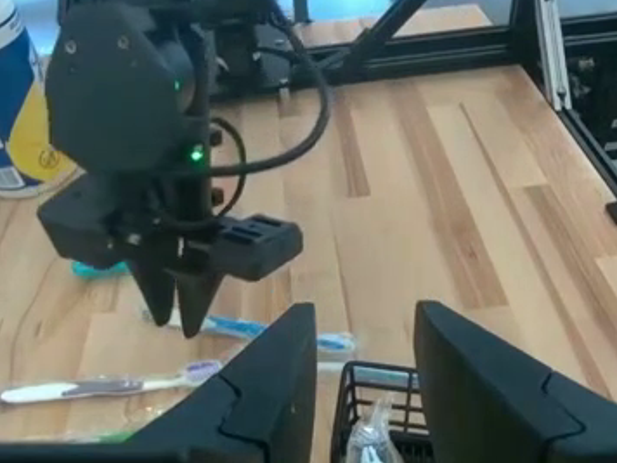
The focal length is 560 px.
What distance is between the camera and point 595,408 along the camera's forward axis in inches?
2.56

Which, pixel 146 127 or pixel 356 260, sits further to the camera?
pixel 356 260

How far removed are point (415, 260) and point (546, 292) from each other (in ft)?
0.37

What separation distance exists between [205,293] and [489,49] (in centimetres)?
52.8

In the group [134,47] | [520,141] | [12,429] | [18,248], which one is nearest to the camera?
[134,47]

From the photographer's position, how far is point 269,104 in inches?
27.54

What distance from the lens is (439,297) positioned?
470mm

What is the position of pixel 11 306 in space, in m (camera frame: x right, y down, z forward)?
(-0.265, 0.066, 0.506)

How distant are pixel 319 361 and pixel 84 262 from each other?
0.643 ft

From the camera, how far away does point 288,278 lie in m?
0.50

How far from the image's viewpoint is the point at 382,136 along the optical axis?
63.4 cm

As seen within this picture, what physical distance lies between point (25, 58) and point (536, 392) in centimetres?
59.5

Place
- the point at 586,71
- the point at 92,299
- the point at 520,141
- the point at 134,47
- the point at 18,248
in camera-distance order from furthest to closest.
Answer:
the point at 586,71 > the point at 520,141 > the point at 18,248 > the point at 92,299 > the point at 134,47

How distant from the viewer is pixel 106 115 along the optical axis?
261 mm

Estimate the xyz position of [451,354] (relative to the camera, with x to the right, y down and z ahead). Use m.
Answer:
(0.022, 0.018, 0.085)

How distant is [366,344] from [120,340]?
20.3 cm

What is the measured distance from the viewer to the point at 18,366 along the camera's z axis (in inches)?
18.11

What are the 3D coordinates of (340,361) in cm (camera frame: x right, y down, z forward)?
(2.5, 10.0, 43.4)

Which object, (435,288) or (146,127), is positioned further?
(435,288)

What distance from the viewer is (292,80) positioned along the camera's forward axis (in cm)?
70.1

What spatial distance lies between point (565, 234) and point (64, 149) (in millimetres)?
425

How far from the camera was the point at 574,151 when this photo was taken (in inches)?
23.11

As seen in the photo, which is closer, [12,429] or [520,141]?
[12,429]
